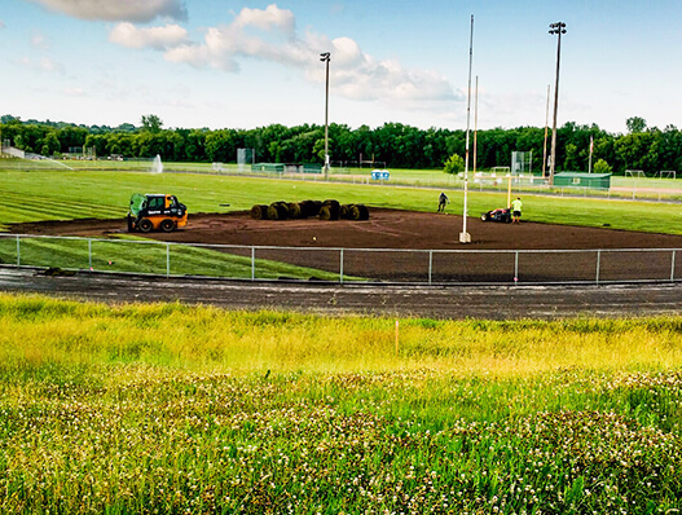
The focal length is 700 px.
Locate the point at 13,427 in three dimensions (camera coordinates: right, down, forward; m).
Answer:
(-3.53, 1.84, 7.69)

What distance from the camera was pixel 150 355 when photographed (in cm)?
1548

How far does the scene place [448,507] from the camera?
5539 millimetres

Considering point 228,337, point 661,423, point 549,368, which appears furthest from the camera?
point 228,337

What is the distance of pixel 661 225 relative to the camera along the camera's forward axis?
169 ft

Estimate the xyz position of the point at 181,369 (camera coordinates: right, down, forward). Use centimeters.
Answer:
(-282, 199, 1254)

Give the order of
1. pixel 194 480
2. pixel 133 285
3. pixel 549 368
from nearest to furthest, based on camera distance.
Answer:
pixel 194 480, pixel 549 368, pixel 133 285

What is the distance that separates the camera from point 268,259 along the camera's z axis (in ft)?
113

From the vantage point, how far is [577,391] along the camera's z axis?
29.4 ft

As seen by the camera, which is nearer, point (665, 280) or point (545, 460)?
point (545, 460)

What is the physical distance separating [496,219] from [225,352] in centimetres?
3838

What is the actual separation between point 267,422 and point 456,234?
37.2 meters

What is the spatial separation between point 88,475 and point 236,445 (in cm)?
139

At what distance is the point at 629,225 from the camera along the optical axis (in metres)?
51.1

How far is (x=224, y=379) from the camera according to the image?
1034cm

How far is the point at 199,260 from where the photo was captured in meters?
33.2

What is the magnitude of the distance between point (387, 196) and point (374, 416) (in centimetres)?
7084

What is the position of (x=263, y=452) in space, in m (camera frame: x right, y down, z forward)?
(-0.73, 1.82, 6.58)

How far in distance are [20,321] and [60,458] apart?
15332 millimetres

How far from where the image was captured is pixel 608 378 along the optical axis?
985cm

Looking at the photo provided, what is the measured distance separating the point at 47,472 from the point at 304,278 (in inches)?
935

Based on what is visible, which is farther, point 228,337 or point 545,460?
point 228,337
